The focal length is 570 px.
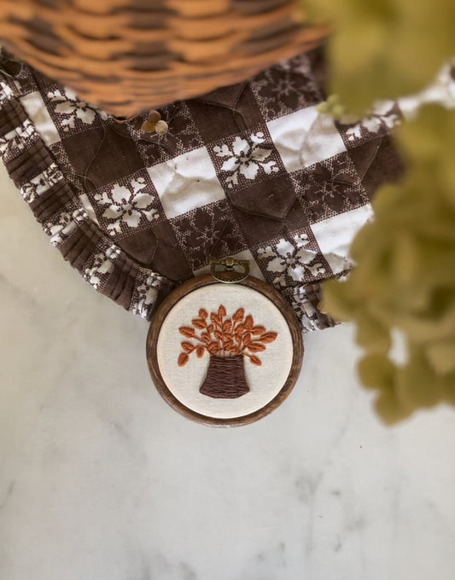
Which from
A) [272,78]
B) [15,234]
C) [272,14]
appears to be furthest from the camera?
[15,234]

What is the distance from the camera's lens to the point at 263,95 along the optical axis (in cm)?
43

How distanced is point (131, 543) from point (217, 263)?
263mm

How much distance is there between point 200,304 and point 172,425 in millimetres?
123

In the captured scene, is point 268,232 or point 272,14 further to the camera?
point 268,232

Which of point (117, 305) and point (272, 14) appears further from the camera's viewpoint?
point (117, 305)

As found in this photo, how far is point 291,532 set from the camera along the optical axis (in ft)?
1.66

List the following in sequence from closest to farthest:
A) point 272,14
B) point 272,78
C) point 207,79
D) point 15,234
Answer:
1. point 272,14
2. point 207,79
3. point 272,78
4. point 15,234

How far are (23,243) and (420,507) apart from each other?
1.37 feet

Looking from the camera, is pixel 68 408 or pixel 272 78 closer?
pixel 272 78

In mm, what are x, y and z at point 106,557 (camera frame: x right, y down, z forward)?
(-107, 237, 509)

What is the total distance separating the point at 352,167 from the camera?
0.44 meters

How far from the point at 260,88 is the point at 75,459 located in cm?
35

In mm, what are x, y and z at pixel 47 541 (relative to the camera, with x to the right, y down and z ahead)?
(-159, 223, 509)

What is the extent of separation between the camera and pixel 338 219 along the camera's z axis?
0.45m

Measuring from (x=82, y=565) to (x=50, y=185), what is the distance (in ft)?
1.09

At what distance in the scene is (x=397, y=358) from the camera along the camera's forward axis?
0.49 meters

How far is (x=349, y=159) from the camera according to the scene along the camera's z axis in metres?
0.44

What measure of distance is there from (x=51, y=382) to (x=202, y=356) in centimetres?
15

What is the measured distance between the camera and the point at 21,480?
0.51 metres

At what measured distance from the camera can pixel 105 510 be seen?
1.66ft

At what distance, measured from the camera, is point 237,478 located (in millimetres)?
508

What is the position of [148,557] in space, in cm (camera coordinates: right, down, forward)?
(-7, 24, 51)
